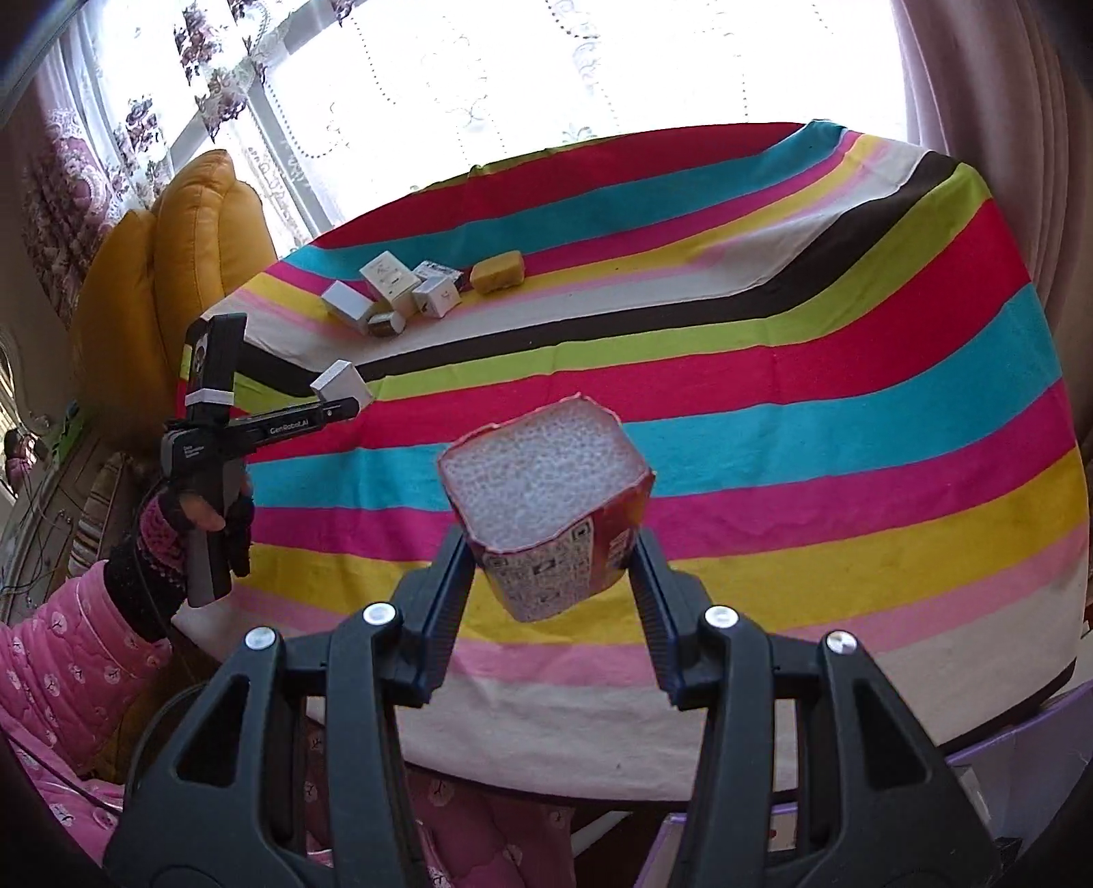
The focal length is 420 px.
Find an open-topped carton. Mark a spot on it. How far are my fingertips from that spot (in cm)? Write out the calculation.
Where the fingertips would meet: pixel (556, 546), depth: about 12.9 cm
Open-topped carton: pixel (547, 499), depth: about 8.5 cm
Forward = object depth - fingertip depth = 8.5 - 12.9 = -4.4 cm
Right of the fingertips: about -0.2 cm
Down from the fingertips: about -2.2 cm
Total distance = sqrt(forward^2 + right^2 + down^2) = sqrt((-4.4)^2 + (-0.2)^2 + (-2.2)^2) = 4.9 cm
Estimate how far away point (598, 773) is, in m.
0.148
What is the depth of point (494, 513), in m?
0.083
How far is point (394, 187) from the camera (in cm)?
60.8
